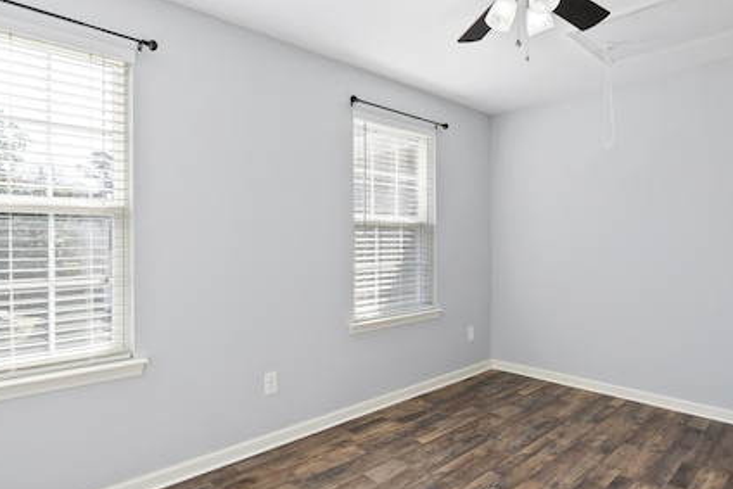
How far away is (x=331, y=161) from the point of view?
3.20 m

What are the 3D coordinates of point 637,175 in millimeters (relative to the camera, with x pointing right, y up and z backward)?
(2094, 535, -3556)

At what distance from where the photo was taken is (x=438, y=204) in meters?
3.99

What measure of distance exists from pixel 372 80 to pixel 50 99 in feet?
6.60

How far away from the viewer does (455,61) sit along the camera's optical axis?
3189 mm

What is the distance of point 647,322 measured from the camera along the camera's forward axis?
11.5 feet

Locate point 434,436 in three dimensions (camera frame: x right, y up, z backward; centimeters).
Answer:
(44, -122, -301)

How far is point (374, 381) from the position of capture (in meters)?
3.48

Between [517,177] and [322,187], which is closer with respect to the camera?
[322,187]

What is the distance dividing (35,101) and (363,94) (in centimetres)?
196

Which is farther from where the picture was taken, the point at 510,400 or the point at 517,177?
the point at 517,177

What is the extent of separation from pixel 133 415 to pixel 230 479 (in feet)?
1.96

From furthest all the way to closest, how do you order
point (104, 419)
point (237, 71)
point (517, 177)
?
point (517, 177) > point (237, 71) > point (104, 419)

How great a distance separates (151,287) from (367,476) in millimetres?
1485

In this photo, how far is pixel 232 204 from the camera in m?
2.72

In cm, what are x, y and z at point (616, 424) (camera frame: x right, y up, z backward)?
(169, -121, -313)

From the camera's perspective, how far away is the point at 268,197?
288 cm

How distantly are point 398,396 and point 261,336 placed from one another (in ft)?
4.34

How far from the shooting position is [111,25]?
2325 millimetres

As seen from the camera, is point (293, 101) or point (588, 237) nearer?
point (293, 101)

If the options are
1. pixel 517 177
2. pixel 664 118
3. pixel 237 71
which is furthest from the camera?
pixel 517 177

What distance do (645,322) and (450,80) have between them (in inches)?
93.5

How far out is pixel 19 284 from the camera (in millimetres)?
2100
